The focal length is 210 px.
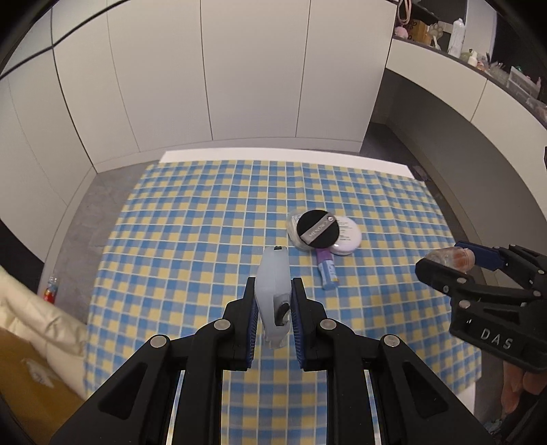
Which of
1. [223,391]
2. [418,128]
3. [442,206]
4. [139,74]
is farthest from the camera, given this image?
[418,128]

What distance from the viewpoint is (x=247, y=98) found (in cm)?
88.4

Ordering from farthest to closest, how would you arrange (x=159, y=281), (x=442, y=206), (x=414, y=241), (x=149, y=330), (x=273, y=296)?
(x=442, y=206) → (x=414, y=241) → (x=159, y=281) → (x=149, y=330) → (x=273, y=296)

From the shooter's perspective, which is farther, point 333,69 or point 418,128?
point 418,128

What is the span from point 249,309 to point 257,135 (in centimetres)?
113.9

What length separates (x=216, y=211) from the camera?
0.29m

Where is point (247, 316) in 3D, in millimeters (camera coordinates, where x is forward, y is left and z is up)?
(82, 10, -35)

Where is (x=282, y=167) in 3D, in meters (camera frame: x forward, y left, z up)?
(0.355, -0.019, 0.110)

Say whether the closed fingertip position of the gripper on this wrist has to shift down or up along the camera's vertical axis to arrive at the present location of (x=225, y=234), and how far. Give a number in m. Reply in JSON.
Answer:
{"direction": "up", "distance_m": 0.030}

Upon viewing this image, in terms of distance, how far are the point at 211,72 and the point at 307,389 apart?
3.649 ft

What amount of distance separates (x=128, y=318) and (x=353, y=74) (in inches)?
48.07

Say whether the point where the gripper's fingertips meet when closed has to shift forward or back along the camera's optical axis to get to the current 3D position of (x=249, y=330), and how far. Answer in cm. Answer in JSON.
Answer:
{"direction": "back", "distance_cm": 5.6}

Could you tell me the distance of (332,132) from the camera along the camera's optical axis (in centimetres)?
109.4

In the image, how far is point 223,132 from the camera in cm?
103.3

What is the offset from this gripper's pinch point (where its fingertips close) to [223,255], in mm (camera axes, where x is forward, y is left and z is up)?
(122, 60, 5)

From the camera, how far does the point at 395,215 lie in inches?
11.98

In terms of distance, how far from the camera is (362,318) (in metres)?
0.21

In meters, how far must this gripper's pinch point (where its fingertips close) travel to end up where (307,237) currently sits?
0.12

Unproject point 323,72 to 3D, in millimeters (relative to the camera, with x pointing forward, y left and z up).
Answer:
(784, -250, 771)

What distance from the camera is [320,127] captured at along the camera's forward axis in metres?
1.06

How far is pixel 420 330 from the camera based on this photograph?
0.648 feet

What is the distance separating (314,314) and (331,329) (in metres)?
0.01

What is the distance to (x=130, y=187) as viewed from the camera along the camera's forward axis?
96.0 centimetres

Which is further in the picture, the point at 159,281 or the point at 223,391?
the point at 159,281

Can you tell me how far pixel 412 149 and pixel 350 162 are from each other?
1.42 metres

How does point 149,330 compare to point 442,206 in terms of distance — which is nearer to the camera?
point 149,330

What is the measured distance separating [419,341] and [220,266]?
0.27m
